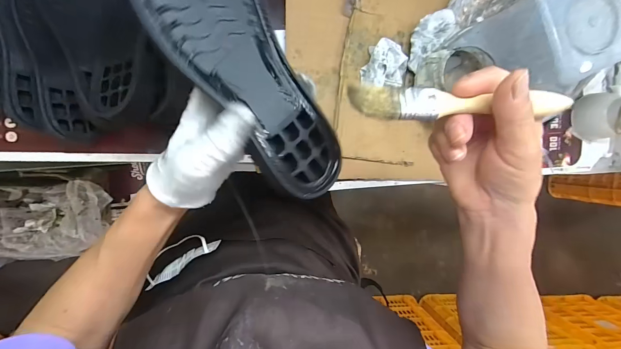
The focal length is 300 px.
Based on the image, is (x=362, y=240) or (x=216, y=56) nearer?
(x=216, y=56)

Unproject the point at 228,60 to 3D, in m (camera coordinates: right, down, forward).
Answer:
(-0.055, -0.077, 0.203)

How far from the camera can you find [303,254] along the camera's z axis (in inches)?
15.22

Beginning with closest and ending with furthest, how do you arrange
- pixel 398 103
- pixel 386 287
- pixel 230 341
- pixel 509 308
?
pixel 230 341 < pixel 398 103 < pixel 509 308 < pixel 386 287

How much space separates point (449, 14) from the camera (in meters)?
0.395

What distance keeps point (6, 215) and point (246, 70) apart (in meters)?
1.101

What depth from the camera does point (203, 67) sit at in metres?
0.194

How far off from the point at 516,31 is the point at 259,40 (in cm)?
28.7

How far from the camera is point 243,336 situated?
0.559 ft

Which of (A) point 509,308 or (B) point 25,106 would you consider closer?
(A) point 509,308

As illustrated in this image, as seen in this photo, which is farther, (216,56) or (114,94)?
(114,94)

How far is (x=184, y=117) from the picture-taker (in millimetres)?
220

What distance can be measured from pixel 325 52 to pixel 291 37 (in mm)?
46

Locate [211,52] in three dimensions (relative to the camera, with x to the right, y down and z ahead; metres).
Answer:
(-0.065, -0.080, 0.199)

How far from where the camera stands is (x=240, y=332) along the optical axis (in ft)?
0.564

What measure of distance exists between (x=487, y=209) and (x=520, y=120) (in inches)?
3.25

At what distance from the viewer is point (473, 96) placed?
7.61 inches

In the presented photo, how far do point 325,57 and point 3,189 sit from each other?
1.156 metres

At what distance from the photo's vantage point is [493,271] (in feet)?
0.901

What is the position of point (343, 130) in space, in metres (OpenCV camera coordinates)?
(0.043, -0.059, 0.398)

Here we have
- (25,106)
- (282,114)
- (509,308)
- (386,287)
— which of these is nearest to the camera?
(282,114)

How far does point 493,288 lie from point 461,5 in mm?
361

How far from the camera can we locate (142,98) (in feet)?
0.965
